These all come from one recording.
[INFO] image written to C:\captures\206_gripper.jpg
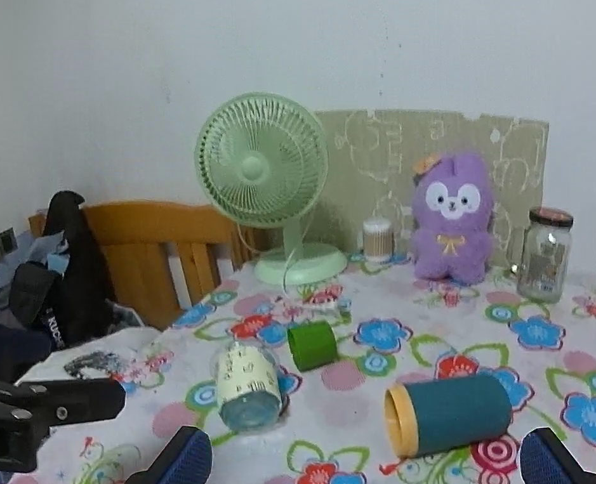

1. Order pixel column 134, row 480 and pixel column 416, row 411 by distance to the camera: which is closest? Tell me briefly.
Pixel column 134, row 480 is nearer.
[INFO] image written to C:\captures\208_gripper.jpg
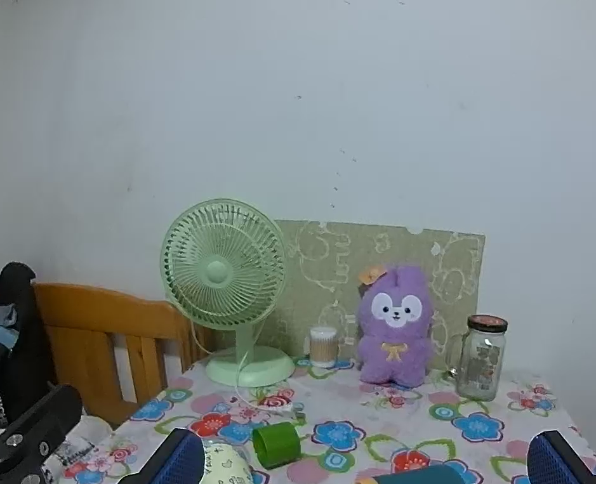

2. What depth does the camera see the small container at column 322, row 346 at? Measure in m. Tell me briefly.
About 0.746 metres.
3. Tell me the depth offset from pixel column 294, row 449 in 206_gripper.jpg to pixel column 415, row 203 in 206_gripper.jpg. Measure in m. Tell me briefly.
0.330 metres behind.
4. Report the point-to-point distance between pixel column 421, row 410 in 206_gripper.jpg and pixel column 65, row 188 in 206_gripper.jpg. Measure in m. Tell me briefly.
Approximately 1.252 metres.
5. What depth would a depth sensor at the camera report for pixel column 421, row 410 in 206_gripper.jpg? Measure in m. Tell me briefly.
Around 0.287 metres.
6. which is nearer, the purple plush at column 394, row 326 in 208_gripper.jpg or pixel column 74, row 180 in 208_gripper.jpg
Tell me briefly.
That would be the purple plush at column 394, row 326 in 208_gripper.jpg.
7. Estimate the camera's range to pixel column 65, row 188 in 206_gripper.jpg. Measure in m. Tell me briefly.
Somewhere near 1.119 metres.
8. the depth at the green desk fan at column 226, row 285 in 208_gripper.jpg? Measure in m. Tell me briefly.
Roughly 0.606 metres from the viewpoint.
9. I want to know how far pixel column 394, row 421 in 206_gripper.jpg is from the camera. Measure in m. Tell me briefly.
Somewhere near 0.333 metres.
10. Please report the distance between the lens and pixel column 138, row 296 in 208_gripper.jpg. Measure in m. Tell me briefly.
Roughly 0.901 metres.
